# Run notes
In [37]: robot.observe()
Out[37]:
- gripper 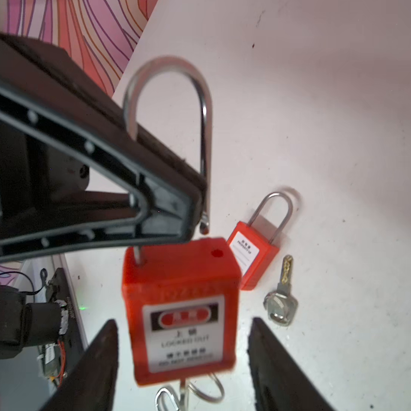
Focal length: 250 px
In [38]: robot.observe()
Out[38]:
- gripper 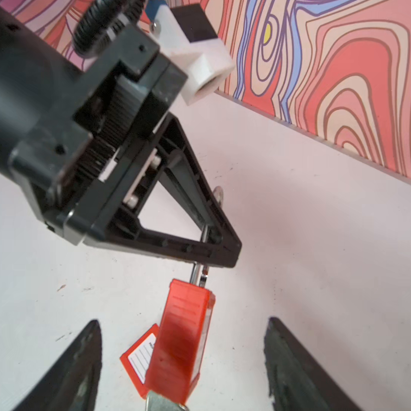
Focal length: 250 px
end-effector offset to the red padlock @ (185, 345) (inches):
right: 0.1, down: 0.9 and forward: 0.4
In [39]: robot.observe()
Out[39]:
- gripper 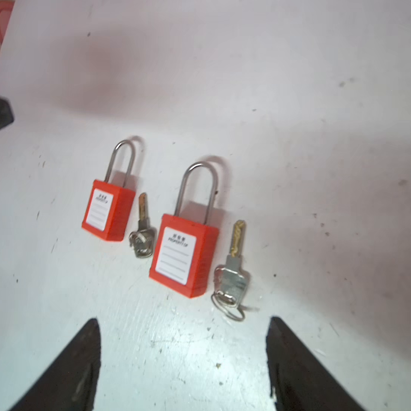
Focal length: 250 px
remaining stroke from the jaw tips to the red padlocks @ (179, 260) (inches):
2.8
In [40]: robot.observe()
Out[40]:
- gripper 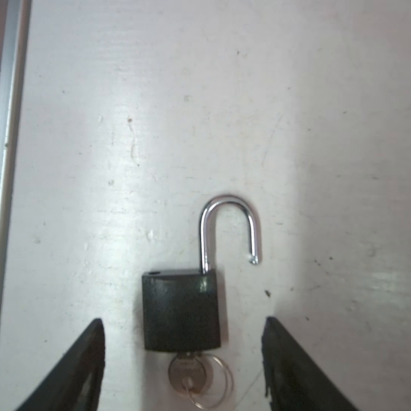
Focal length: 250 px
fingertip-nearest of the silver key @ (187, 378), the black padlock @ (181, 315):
black padlock
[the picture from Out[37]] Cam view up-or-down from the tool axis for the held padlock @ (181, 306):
up
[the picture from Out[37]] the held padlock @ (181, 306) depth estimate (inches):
3.3
